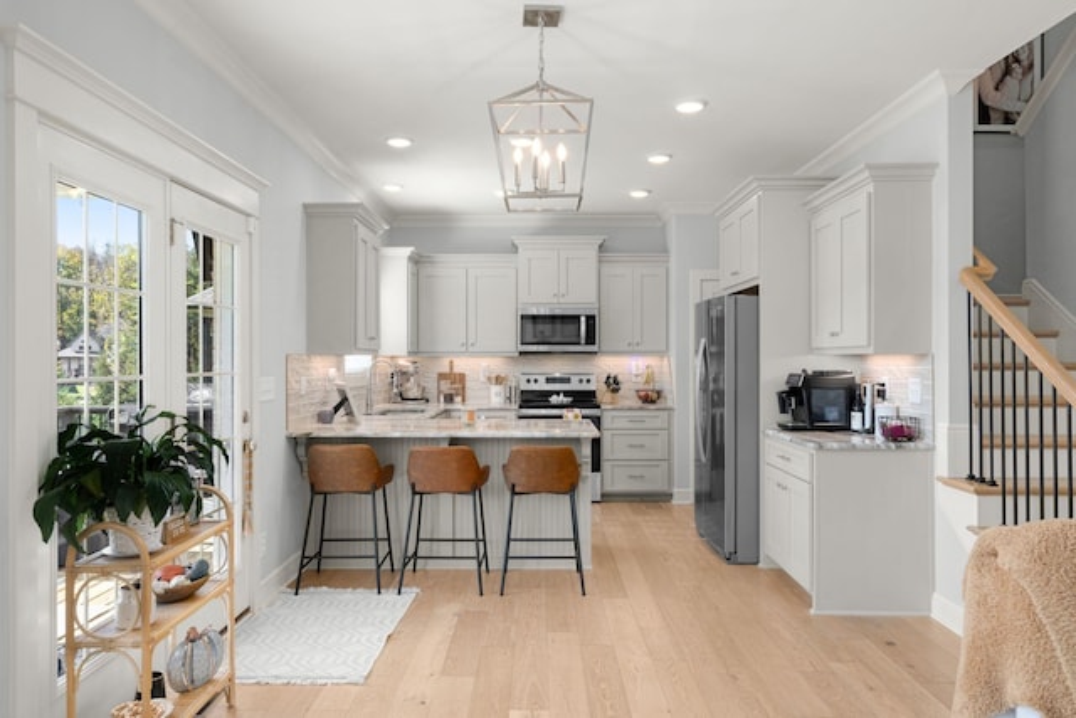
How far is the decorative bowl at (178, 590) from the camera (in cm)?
254.9
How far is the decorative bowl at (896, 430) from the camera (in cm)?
400.8
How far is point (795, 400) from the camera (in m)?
4.734
